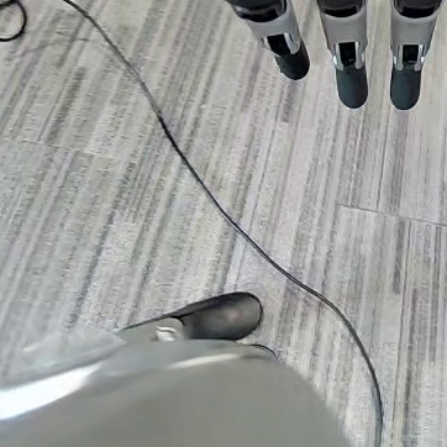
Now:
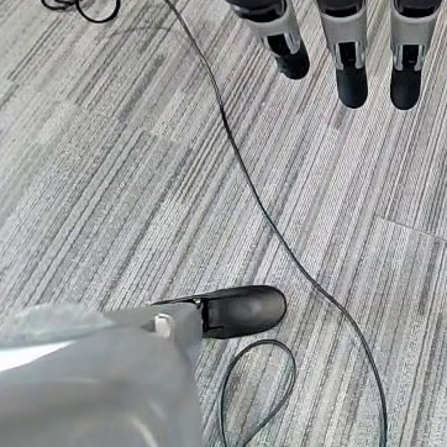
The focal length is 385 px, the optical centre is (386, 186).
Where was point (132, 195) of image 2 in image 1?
[77, 222]
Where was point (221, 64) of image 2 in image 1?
[151, 70]
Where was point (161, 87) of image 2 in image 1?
[87, 102]
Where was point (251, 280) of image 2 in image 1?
[221, 290]
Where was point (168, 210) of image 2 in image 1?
[119, 231]
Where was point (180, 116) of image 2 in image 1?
[115, 130]
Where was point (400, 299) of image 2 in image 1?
[374, 282]
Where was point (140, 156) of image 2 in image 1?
[78, 178]
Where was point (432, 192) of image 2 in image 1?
[390, 173]
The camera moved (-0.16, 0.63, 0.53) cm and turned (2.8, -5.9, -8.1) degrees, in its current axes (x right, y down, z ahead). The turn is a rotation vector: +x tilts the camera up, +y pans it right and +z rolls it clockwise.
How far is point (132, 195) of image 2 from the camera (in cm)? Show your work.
Match in image 1: (77, 222)
Lens distortion: small
With the camera's turn undone = (77, 222) rotated by (-2.8, 5.9, 8.1) degrees = (134, 199)
Parallax in y = 199 − 195 = 4 px, too small to triangulate
Depth ≈ 56.7 cm
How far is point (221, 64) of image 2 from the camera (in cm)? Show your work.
Match in image 1: (151, 70)
Lens distortion: small
With the camera's turn undone = (151, 70) rotated by (-2.8, 5.9, 8.1) degrees = (221, 69)
Parallax in y = 69 − 64 = 5 px, too small to triangulate
Depth ≈ 66.6 cm
